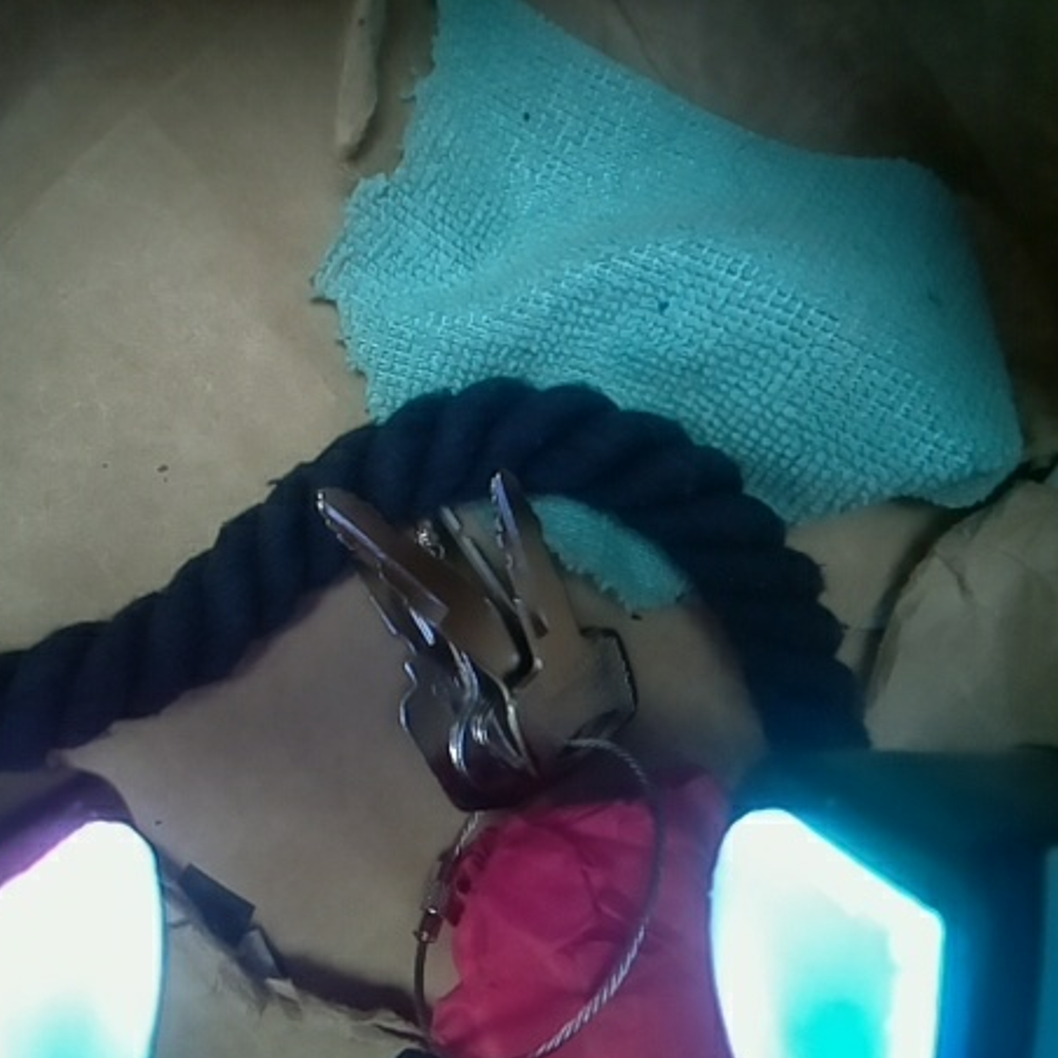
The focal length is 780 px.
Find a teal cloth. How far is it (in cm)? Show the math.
Position in the image: (686, 284)
Edges: (382, 176), (1021, 431)
Apparent size = √((1021 − 382)² + (431 − 176)²) = 688 px
True size ≈ 10.2 cm
Depth = focal length × true size ÷ apparent size = 780 × 10.2 ÷ 688 = 11.6 cm
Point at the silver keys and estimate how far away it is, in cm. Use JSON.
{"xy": [466, 628], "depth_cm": 12.0}
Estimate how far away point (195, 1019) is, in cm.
12.2
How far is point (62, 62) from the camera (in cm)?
11.4
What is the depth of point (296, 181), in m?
0.123
